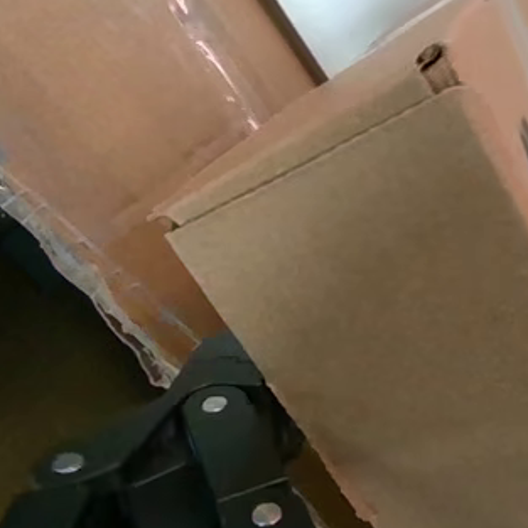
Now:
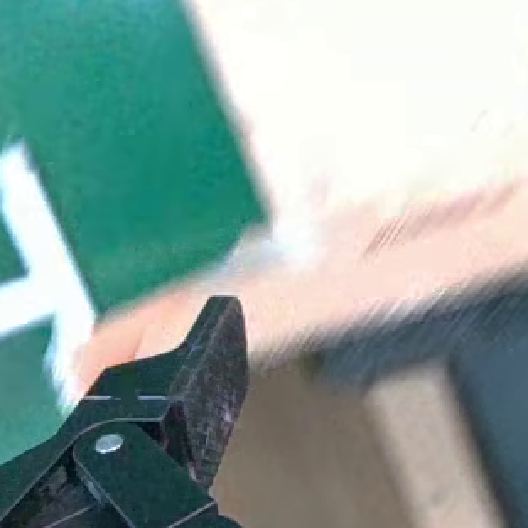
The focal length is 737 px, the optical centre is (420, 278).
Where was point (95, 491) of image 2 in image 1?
on the gripper
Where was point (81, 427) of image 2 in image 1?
on the gripper
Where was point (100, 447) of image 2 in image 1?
on the gripper
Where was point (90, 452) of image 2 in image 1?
on the gripper
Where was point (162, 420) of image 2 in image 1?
on the gripper
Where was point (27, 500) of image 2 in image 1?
on the gripper
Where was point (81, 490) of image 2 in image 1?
on the gripper
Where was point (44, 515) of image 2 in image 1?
on the gripper
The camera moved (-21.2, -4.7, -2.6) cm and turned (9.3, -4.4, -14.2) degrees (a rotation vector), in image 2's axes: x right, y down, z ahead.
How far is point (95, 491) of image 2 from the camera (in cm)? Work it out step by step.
Same point in image 1: it moves with the camera, so can't triangulate
Depth ≈ 10.1 cm
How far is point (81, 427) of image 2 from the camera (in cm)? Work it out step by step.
Same point in image 1: it moves with the camera, so can't triangulate
Depth ≈ 11.1 cm
